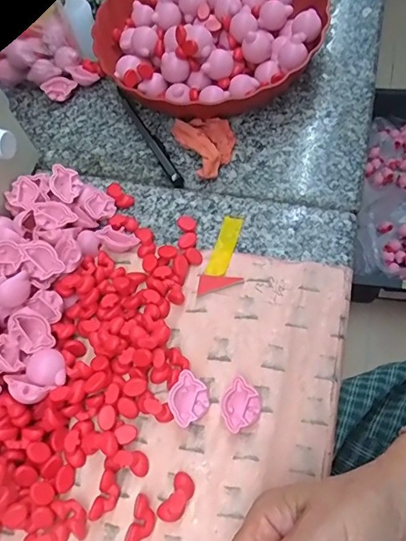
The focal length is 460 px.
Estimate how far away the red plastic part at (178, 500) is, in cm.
31.3
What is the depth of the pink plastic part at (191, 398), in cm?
33.9
